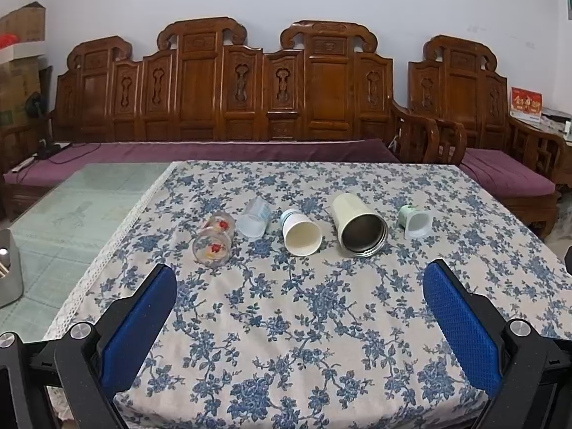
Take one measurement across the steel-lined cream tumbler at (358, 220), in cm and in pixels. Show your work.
Actual size: about 8.3 cm
Edges: (339, 244), (369, 208)
Apparent size = sqrt((369 - 339)^2 + (244 - 208)^2) = 47 px
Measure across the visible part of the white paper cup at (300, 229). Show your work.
Actual size: about 6.7 cm
Edges: (285, 246), (310, 219)
Apparent size = sqrt((310 - 285)^2 + (246 - 219)^2) = 37 px
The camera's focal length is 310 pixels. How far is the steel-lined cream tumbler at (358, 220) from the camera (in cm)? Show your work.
Depth = focal length * actual size / apparent size = 310 * 8.3 / 47 = 54.7 cm
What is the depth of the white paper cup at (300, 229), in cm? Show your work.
Depth = focal length * actual size / apparent size = 310 * 6.7 / 37 = 56.1 cm
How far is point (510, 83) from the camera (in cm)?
159.1
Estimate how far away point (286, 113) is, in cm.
160.0
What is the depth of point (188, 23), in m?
1.477
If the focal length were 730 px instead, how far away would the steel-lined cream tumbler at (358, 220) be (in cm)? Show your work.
Depth = focal length * actual size / apparent size = 730 * 8.3 / 47 = 128.9 cm
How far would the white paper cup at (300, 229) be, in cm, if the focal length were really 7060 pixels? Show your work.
Depth = focal length * actual size / apparent size = 7060 * 6.7 / 37 = 1278.4 cm
